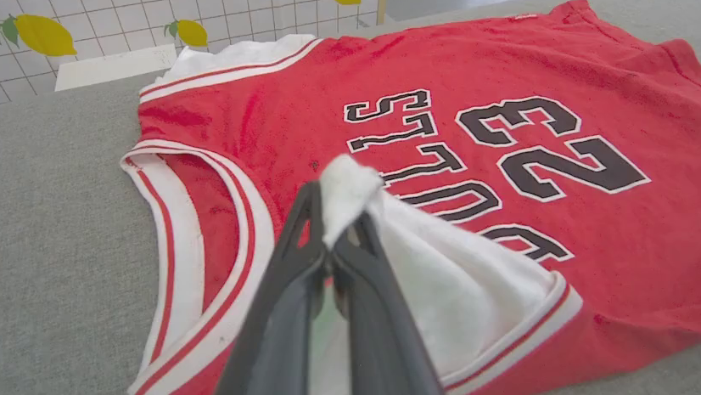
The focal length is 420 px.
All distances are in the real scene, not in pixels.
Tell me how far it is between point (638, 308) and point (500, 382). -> approximately 84 millimeters
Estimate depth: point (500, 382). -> approximately 170 millimeters
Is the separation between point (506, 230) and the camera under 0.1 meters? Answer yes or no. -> no
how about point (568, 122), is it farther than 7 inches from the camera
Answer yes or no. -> yes
